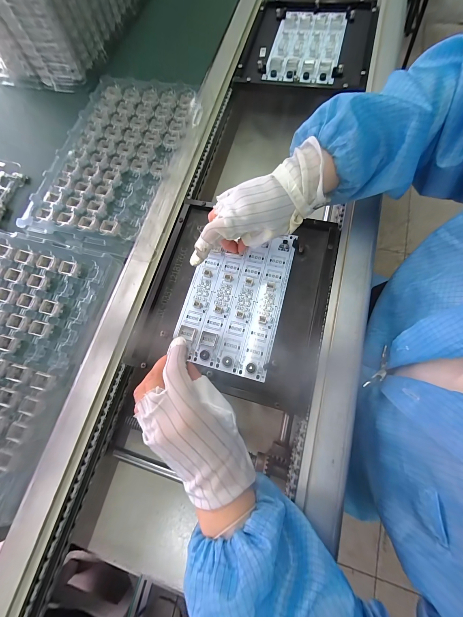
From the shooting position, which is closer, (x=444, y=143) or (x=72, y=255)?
(x=444, y=143)

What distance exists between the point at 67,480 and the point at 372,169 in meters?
0.491

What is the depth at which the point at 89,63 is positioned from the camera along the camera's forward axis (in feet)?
1.572

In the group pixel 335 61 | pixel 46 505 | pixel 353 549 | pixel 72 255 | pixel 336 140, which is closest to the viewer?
pixel 336 140

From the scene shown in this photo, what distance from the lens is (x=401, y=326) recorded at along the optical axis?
303mm

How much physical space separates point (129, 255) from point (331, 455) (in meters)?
0.361

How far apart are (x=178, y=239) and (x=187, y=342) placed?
0.523ft

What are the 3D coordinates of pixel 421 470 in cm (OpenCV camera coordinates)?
(16.4, 13.9, 21.2)

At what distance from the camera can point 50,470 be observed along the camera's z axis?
282 mm

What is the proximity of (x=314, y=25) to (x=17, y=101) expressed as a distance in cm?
61.1

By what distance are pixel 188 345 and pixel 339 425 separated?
0.199 m

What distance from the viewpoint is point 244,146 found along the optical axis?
1.828 ft

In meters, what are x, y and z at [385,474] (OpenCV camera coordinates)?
(0.161, 0.173, 0.257)

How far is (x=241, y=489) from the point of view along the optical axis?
20.7 cm

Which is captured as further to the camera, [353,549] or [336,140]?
[353,549]

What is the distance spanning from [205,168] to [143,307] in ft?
0.898

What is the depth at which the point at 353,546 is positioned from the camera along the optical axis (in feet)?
2.822

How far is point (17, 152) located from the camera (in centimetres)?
43.3

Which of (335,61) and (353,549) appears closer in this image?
(335,61)

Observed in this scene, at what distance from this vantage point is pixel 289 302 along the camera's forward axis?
0.327m

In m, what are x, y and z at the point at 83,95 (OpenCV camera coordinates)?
(-0.275, -0.394, 0.456)

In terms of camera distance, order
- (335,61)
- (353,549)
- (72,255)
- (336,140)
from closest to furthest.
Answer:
(336,140)
(72,255)
(335,61)
(353,549)

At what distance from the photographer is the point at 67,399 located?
0.304 m
